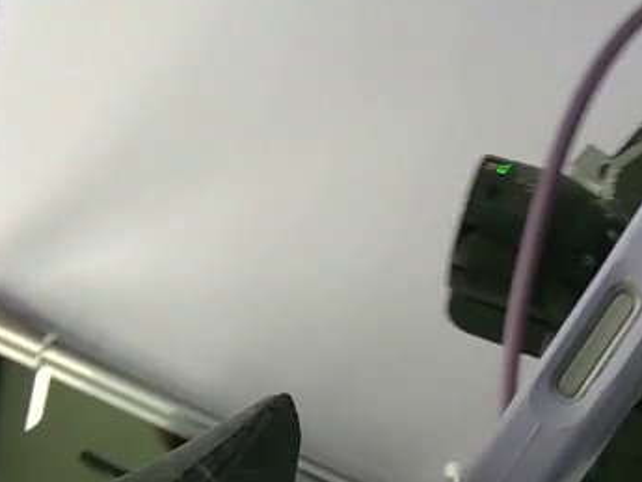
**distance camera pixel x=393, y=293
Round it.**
29in

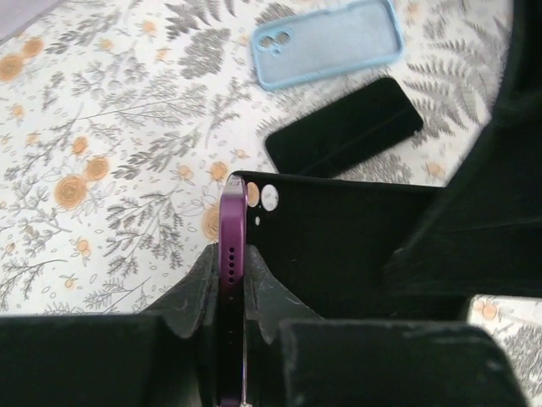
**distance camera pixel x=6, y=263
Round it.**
15in

